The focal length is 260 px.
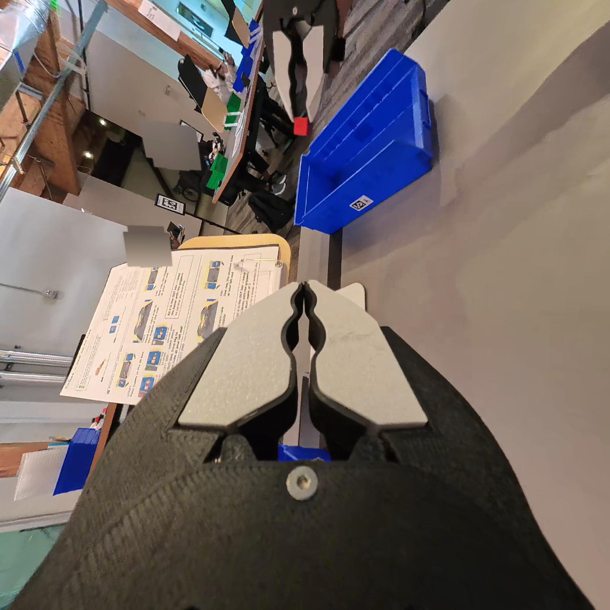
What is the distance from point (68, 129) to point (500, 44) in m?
6.856

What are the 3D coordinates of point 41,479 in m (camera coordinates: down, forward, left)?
(0.737, 1.079, 1.110)

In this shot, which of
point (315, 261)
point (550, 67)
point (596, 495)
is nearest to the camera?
point (596, 495)

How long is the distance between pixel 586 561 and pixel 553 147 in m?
0.411

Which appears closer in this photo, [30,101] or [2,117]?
[2,117]

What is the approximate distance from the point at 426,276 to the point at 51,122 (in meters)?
6.883

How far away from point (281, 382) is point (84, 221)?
5.242m

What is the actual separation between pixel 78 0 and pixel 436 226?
7.742m

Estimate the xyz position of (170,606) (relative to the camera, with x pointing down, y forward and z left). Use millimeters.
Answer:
(43, 36, 19)

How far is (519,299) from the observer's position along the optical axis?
29.2 cm

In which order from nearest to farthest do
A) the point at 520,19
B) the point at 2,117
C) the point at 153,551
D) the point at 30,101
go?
the point at 153,551
the point at 520,19
the point at 2,117
the point at 30,101

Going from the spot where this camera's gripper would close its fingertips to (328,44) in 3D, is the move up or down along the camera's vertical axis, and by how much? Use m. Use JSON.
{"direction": "up", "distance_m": 0.296}

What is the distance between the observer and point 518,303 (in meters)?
0.293

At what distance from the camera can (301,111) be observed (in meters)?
3.419

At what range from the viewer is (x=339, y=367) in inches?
3.07

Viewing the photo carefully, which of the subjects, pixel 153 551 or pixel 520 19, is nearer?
pixel 153 551

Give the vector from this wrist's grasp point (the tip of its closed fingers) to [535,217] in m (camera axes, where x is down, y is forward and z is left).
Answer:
(-0.091, 0.156, -0.268)

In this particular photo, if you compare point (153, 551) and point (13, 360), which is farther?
point (13, 360)

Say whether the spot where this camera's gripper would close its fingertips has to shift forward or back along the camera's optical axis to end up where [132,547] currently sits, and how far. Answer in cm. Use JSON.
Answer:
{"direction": "back", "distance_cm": 10.1}

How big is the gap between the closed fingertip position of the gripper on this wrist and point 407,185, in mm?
437

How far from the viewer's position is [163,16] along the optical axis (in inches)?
126.68

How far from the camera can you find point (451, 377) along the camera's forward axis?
1.089 feet

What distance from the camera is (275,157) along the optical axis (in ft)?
11.589

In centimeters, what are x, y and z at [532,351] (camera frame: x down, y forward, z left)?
(5.0, 27.2, -24.2)

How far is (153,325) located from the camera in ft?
1.495

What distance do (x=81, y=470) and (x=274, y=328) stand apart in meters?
1.643

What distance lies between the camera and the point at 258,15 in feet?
9.978
